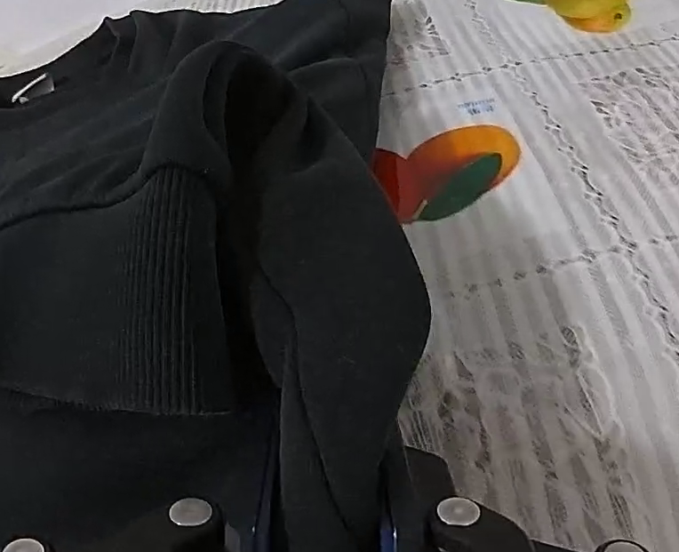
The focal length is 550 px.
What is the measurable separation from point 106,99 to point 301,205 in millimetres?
223

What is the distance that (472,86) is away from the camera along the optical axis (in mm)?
231

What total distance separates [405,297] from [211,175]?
59 millimetres

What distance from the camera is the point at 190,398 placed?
0.424 ft

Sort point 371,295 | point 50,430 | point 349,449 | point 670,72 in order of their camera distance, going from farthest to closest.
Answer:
point 670,72 → point 50,430 → point 371,295 → point 349,449

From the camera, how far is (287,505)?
0.092 m

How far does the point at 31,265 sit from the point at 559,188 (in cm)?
17.6

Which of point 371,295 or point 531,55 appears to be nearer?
point 371,295

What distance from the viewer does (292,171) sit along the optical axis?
0.149m

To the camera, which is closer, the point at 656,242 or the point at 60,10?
the point at 656,242

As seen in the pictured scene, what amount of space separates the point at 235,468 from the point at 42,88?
1.116 feet

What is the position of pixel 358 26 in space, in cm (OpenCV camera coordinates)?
(1.0, -12.2, 25.2)

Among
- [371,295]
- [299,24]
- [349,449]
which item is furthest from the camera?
[299,24]

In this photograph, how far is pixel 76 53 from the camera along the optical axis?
0.356 meters

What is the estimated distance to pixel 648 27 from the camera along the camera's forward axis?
0.759 feet

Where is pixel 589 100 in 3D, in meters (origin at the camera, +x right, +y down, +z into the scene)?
(0.105, -0.073, 0.207)

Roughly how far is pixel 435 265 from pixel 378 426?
84mm

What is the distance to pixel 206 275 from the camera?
5.22 inches

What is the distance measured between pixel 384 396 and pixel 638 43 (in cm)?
22.8

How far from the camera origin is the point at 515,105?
216 millimetres

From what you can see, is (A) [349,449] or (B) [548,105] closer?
(A) [349,449]

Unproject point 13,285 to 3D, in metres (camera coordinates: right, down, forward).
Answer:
(-0.099, 0.003, 0.147)

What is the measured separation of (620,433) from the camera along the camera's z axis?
12.7 cm
